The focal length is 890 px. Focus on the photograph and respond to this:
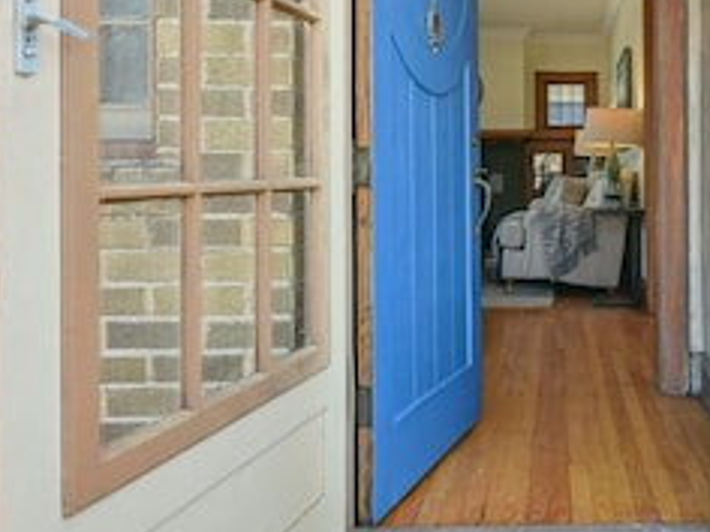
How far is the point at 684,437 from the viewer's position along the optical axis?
3.01 m

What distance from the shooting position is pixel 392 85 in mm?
2540

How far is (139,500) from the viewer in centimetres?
154

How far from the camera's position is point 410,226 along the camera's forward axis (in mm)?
2672

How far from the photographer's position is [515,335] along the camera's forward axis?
4905mm

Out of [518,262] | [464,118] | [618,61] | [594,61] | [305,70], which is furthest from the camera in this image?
[594,61]

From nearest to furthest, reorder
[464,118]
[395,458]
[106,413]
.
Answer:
1. [106,413]
2. [395,458]
3. [464,118]

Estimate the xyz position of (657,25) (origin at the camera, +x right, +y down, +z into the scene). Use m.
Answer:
(1.31, -1.05, 3.68)

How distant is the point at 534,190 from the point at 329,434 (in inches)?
332

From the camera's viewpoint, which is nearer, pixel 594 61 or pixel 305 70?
pixel 305 70

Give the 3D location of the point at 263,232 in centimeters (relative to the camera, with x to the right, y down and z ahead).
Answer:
(-17, -7, 188)

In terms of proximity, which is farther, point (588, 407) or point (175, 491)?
point (588, 407)

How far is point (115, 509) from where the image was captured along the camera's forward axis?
149 centimetres

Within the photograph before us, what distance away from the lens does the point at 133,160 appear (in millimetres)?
1569

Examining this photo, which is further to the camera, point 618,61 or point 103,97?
point 618,61

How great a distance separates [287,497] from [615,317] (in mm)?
3673

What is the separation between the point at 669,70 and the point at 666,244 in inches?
30.3

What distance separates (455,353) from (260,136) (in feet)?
4.64

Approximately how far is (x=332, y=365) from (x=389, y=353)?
0.43 m

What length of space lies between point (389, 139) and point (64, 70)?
4.25 ft

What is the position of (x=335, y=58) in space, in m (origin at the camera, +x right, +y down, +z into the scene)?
(-0.04, -0.48, 2.10)

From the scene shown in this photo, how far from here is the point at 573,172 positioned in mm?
10174

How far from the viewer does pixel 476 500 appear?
2.63m
